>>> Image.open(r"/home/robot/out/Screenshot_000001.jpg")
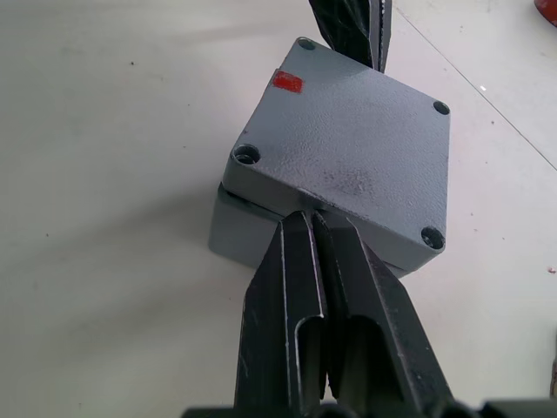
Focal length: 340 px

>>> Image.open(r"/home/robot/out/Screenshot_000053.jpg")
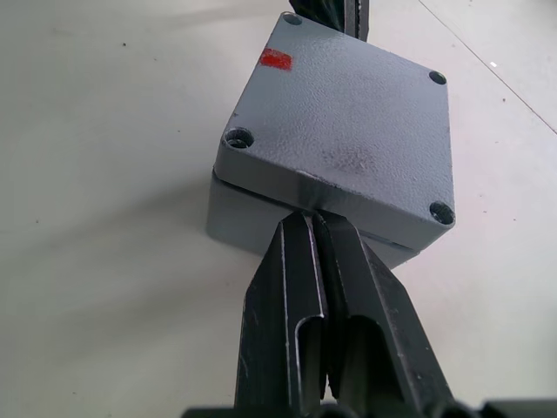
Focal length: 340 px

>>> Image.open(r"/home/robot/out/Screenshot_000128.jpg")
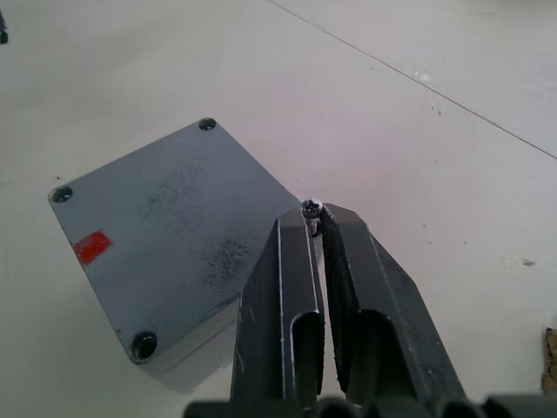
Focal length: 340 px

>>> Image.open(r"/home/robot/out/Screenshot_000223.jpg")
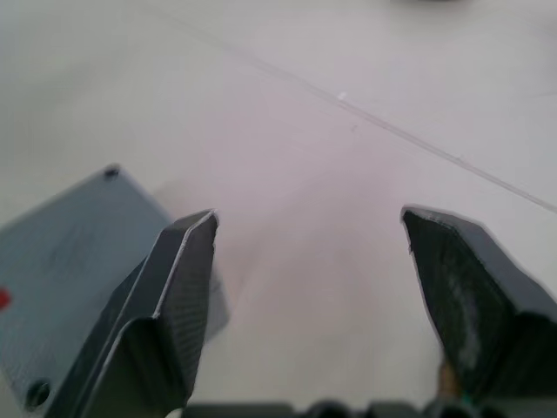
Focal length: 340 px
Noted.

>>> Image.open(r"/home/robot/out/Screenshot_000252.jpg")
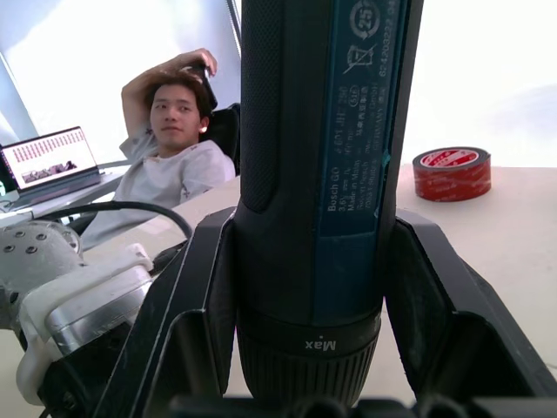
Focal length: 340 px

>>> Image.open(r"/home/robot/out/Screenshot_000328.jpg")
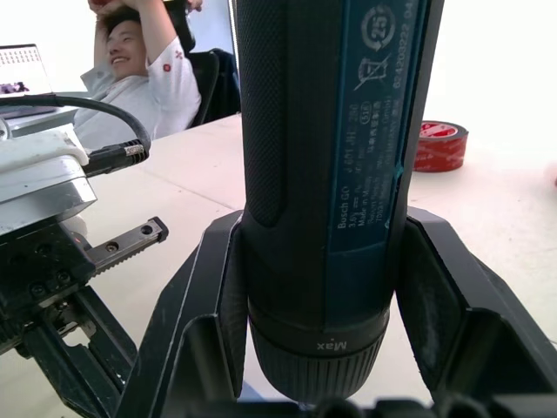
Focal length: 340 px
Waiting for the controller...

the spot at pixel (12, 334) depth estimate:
12.4 centimetres.
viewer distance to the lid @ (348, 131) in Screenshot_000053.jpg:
10.2 centimetres.
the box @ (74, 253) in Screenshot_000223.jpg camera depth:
12.5 centimetres.
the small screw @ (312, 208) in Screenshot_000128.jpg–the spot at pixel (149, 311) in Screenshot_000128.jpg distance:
5.5 centimetres.
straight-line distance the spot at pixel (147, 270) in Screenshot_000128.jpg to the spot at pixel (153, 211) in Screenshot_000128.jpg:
2.3 centimetres.
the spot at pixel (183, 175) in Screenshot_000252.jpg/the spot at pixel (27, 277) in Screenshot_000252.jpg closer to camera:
The spot at pixel (27, 277) in Screenshot_000252.jpg.
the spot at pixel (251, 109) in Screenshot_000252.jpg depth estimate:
6.7 centimetres.
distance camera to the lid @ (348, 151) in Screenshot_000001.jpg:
10.7 centimetres.
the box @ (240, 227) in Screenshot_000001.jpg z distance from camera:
11.8 centimetres.
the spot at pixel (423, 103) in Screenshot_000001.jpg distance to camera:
13.2 centimetres.
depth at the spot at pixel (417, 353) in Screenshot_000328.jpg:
7.4 centimetres.
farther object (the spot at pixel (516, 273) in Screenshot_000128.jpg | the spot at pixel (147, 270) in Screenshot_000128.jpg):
The spot at pixel (516, 273) in Screenshot_000128.jpg.
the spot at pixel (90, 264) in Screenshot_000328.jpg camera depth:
13.5 centimetres.
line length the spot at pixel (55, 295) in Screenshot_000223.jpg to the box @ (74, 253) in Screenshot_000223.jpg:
1.6 centimetres.
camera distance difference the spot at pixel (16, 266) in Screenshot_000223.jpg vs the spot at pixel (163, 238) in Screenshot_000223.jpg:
4.7 centimetres.
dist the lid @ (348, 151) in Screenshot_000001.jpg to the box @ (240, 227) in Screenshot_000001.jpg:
4.4 centimetres.
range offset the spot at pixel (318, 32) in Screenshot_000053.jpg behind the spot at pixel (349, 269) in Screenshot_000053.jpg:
5.8 centimetres.
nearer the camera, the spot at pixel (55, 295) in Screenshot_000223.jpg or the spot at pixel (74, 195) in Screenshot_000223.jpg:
The spot at pixel (55, 295) in Screenshot_000223.jpg.
